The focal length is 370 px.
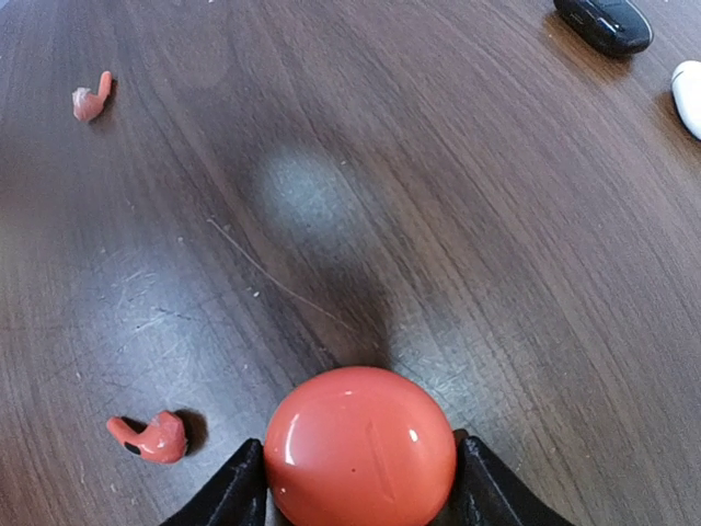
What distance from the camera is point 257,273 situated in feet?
0.372

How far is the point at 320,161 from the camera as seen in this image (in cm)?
12.4

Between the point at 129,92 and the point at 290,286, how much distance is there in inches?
5.20

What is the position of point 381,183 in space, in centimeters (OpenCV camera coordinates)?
(0.8, -2.5, 12.0)

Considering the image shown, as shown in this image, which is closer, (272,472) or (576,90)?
(272,472)

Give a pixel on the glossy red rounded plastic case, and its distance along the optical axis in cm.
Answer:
(359, 438), 7.7 cm

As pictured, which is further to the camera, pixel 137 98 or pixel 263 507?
pixel 137 98

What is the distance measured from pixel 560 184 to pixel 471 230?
0.040 m

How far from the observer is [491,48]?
13.7 cm

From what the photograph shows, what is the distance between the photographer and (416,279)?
4.31 inches

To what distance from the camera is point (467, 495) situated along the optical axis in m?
0.081

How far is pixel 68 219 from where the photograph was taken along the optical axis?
12.7 cm

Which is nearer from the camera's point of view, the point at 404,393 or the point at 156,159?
the point at 404,393

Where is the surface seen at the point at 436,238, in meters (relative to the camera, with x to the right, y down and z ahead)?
(0.025, -0.007, 0.113)

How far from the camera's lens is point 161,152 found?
13.1 cm

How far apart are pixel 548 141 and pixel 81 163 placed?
0.199m

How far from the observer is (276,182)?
12.3 centimetres

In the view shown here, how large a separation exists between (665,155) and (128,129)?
23.7 centimetres
